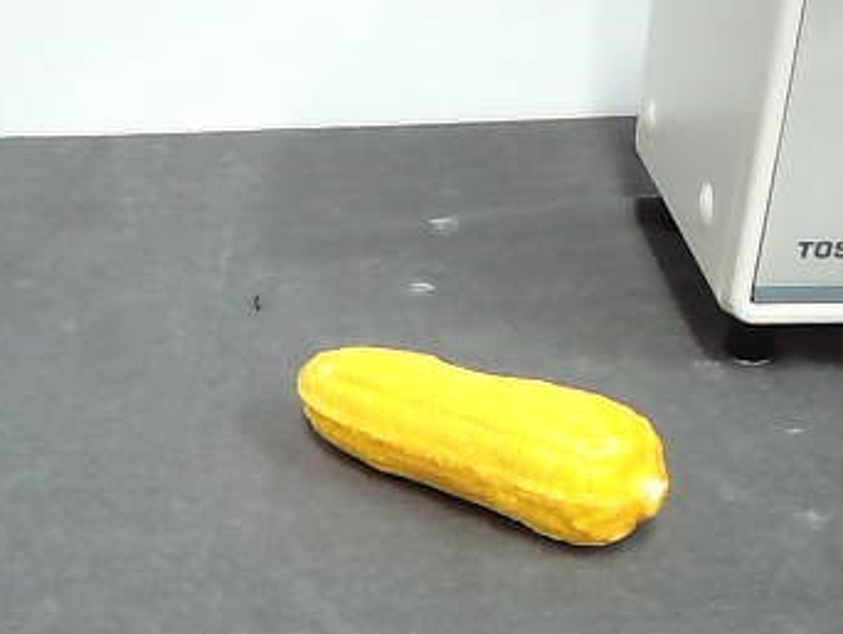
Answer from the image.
What's the grasp width for the yellow vegetable @ x=560, y=460? (Unit: cm)
Answer:
4.0 cm
